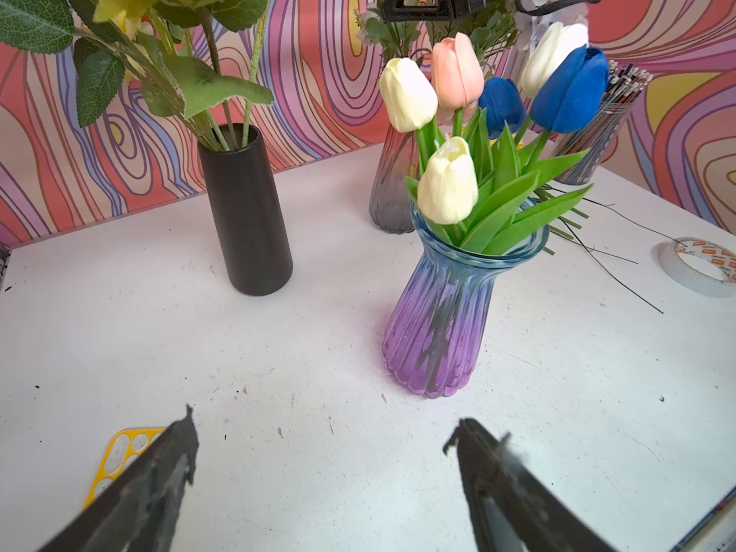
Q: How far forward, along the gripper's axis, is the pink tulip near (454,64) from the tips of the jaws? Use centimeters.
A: About 18.6 cm.
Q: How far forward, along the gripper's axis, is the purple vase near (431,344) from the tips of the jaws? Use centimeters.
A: About 18.3 cm.
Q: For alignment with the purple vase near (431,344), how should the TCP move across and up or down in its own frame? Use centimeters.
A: Right: 10.6 cm; down: 12.6 cm.
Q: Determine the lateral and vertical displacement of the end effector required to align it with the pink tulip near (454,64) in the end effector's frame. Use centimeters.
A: Right: 8.8 cm; up: 9.6 cm.
